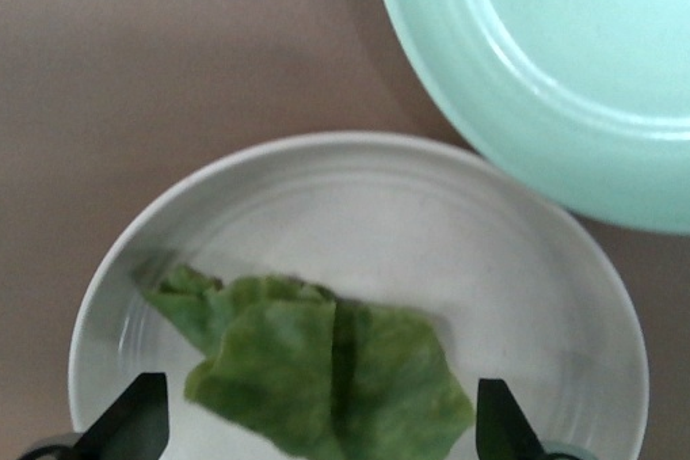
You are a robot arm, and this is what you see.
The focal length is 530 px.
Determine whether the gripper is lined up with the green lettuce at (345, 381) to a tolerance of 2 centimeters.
yes
